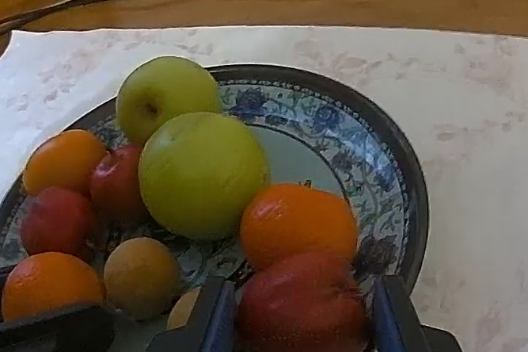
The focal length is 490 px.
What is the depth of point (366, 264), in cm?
15.7
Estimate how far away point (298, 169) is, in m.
0.196
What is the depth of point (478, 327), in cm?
14.3
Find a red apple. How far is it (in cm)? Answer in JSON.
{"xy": [303, 317], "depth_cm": 10.9}
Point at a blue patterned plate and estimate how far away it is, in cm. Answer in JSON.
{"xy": [320, 135], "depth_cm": 20.4}
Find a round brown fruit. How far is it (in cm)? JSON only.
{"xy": [140, 270], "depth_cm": 14.5}
